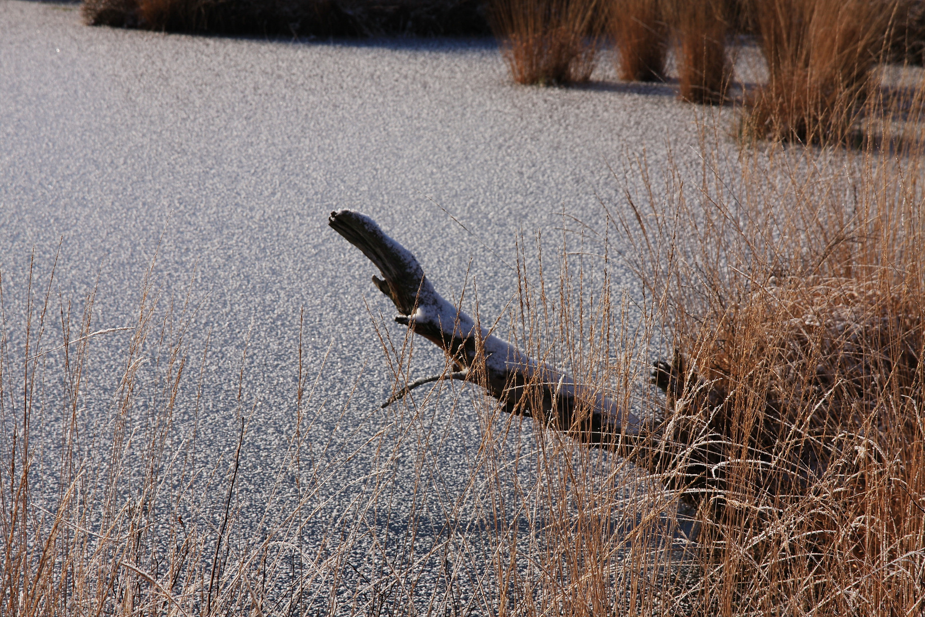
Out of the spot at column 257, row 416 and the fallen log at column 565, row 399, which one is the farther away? spot at column 257, row 416
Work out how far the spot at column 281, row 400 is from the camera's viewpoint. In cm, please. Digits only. 404.9
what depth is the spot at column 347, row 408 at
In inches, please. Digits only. 156.1
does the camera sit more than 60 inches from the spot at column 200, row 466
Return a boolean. True
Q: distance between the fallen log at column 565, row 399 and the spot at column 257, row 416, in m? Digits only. 1.148
